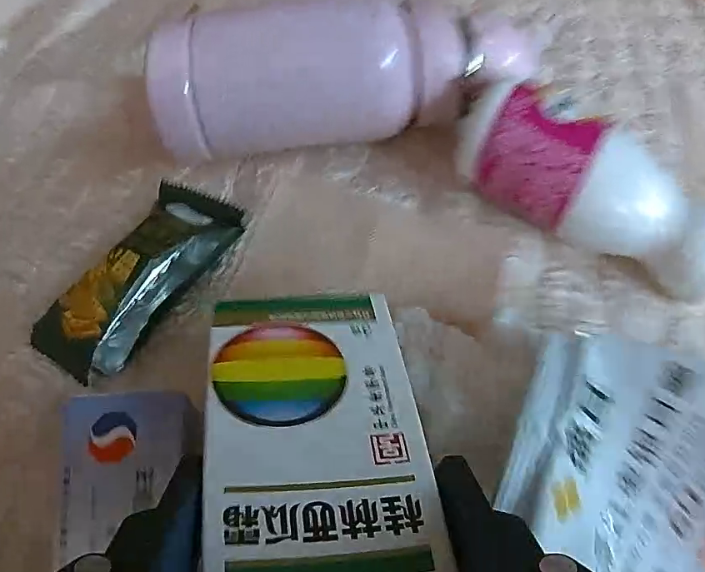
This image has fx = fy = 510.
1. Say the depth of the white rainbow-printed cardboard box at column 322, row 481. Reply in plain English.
About 3.9 inches.
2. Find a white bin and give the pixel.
I can't tell, because I don't see any white bin.
